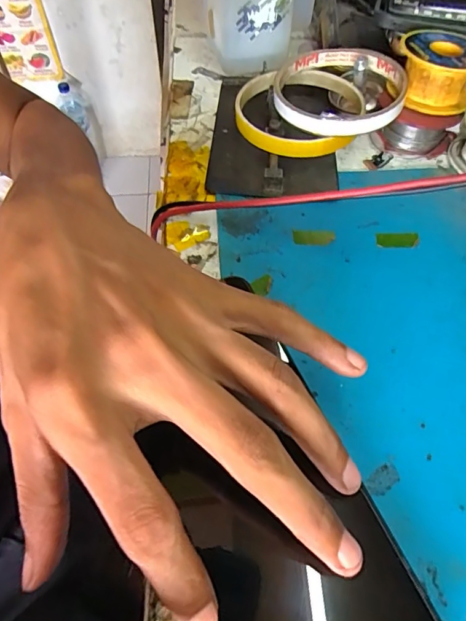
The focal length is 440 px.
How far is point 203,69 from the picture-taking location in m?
0.323

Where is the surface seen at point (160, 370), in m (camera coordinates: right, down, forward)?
(-0.021, 0.017, 0.135)

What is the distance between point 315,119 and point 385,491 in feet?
0.631

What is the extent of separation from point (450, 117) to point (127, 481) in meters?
0.267

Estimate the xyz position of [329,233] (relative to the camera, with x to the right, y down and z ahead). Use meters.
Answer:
(0.053, -0.043, 0.238)

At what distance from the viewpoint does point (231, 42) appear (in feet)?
0.976

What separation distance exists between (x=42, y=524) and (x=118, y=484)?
0.185 feet

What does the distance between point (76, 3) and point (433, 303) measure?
1.407 metres

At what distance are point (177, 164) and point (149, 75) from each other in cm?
128.0

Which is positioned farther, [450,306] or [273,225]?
[273,225]

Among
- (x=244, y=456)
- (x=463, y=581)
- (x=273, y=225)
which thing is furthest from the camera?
(x=273, y=225)

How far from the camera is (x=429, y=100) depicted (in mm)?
256

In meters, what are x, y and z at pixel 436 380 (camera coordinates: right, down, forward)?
(0.091, 0.030, 0.199)

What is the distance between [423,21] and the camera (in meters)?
0.270

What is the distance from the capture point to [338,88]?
0.942ft

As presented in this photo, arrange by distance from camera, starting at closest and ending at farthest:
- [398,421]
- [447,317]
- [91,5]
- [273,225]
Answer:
[398,421] → [447,317] → [273,225] → [91,5]

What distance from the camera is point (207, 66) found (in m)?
0.325

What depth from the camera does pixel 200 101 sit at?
0.304 metres

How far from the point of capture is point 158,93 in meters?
1.378

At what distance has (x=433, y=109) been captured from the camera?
0.842 ft

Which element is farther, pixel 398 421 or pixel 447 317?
pixel 447 317

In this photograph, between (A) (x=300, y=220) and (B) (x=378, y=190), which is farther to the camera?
(A) (x=300, y=220)
